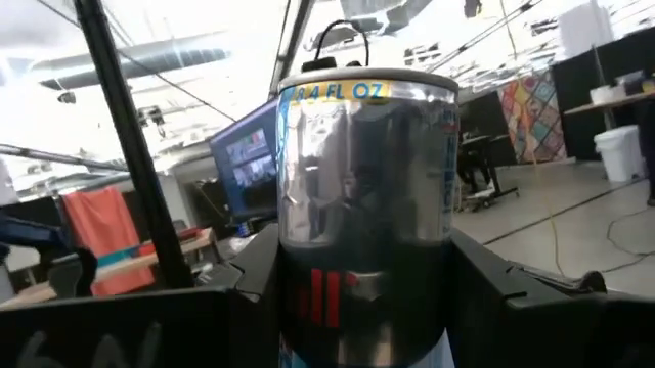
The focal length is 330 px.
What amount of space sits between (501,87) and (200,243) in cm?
448.3

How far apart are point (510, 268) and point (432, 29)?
477.0cm

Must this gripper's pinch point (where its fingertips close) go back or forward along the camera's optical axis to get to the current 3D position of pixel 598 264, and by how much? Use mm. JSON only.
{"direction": "forward", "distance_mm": 2150}

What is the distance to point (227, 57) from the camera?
349.2cm

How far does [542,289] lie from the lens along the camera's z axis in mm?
66

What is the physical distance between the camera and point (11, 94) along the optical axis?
10.348 feet

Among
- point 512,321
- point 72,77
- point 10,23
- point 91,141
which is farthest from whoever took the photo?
point 91,141

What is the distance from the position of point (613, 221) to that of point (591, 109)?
6.213 ft

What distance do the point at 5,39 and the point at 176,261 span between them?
3540 mm

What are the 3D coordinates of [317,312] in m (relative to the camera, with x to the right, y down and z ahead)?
(-0.004, 0.032, 0.083)

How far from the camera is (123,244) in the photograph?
339.3 cm

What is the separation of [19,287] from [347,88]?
2797mm

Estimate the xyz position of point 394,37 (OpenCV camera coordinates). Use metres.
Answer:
(0.804, -1.897, 4.248)

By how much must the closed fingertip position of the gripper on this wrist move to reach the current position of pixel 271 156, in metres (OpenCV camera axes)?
(-0.237, -0.122, 1.136)

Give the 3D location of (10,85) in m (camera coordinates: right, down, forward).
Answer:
(-3.015, -0.931, 3.077)

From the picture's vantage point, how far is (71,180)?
3.987 meters

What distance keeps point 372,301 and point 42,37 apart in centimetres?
400.3

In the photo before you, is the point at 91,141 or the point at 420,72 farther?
the point at 91,141

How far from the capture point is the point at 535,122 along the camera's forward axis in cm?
466.3

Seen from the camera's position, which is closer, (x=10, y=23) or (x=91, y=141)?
(x=10, y=23)

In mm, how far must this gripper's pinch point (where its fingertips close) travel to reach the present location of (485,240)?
3518

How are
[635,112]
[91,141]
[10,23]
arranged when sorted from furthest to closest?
[91,141], [635,112], [10,23]

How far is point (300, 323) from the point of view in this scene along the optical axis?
85 millimetres

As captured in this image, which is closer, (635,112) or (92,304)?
(92,304)

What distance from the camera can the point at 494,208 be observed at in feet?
13.479

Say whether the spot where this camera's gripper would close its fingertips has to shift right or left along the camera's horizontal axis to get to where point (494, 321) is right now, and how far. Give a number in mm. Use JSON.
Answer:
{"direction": "right", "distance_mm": 24}

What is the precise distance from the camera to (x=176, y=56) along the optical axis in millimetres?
3389
